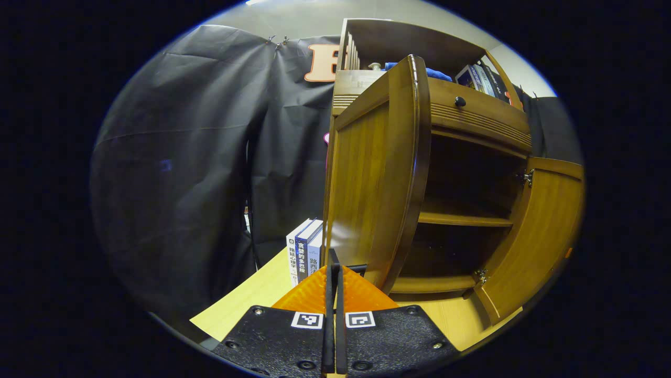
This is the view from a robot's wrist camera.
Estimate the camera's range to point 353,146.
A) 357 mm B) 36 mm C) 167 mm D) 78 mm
D
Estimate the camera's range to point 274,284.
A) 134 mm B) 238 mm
A
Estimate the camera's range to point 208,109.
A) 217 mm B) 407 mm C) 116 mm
C
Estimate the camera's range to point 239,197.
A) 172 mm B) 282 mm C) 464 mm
A
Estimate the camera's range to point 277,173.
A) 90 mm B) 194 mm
B
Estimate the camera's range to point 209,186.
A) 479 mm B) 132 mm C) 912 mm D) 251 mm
B
